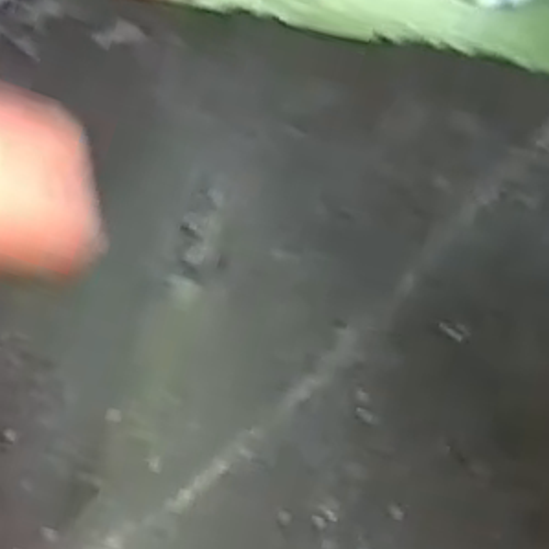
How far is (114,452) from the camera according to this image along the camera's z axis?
299 mm

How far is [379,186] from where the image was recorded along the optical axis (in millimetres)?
333

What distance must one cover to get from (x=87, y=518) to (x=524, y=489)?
104 millimetres

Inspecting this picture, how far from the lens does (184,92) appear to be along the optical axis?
1.110 ft

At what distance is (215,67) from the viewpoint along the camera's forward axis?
34.5cm

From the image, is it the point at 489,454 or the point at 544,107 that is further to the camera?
the point at 544,107

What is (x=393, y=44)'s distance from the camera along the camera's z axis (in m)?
0.355

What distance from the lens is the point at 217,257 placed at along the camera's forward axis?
32.1cm

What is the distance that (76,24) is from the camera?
0.349 metres

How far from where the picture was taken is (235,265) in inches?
12.62

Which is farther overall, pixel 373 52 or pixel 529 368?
pixel 373 52

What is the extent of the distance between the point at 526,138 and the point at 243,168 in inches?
3.04

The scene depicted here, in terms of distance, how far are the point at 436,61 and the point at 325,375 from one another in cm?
10.1

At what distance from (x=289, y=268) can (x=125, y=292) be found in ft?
0.141

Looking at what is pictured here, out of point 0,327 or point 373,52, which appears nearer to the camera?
point 0,327

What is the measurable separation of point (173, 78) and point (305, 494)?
0.122 metres

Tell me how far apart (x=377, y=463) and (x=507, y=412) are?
0.035 meters

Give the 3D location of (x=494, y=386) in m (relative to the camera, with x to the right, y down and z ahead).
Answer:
(0.054, 0.027, 0.309)

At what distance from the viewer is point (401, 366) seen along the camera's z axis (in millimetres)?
310

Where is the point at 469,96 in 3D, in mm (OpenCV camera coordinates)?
(54, -50, 345)

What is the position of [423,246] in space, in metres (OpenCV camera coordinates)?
(0.039, -0.007, 0.325)
